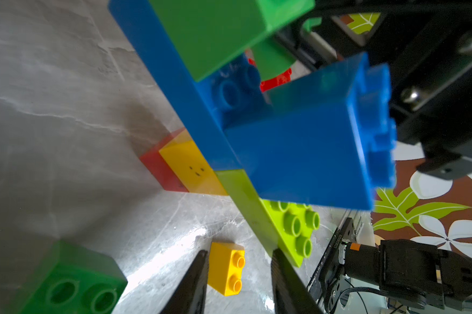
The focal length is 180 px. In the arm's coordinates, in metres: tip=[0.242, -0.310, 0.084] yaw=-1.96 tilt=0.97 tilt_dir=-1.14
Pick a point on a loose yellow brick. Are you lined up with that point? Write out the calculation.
Loose yellow brick: at (227, 267)
Going straight down, the gripper lands at: (176, 237)
Gap right in the image ≈ 0.032 m
Gap up in the image ≈ -0.023 m
Image right, in the arm's axes = (cos(yaw), sin(yaw)) = (cos(-1.96), sin(-1.96)) = (-0.379, -0.925)
Image up, in the arm's axes = (-sin(yaw), cos(yaw)) = (0.925, -0.379)
Move = gap right × image right + gap up × image up = 0.032 × (-0.379, -0.925) + (-0.023) × (0.925, -0.379) = (-0.033, -0.021) m
New position = tip + move = (0.242, -0.310) + (-0.033, -0.021) = (0.209, -0.331) m
Distance to move = √((-0.033)² + (-0.021)²) = 0.039 m
Lined up (within 0.02 m)? 0.039 ≥ 0.02, so no
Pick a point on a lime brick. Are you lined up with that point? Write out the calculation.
Lime brick: at (292, 225)
Going straight down, the gripper lands at: (176, 237)
Gap right in the image ≈ 0.008 m
Gap up in the image ≈ 0.018 m
Image right, in the arm's axes = (cos(yaw), sin(yaw)) = (cos(-1.96), sin(-1.96)) = (-0.379, -0.925)
Image up, in the arm's axes = (-sin(yaw), cos(yaw)) = (0.925, -0.379)
Move = gap right × image right + gap up × image up = 0.008 × (-0.379, -0.925) + 0.018 × (0.925, -0.379) = (0.014, -0.014) m
New position = tip + move = (0.242, -0.310) + (0.014, -0.014) = (0.256, -0.324) m
Distance to move = √(0.014² + (-0.014)²) = 0.01980 m
Lined up (within 0.02 m)? 0.01980 < 0.02, so yes
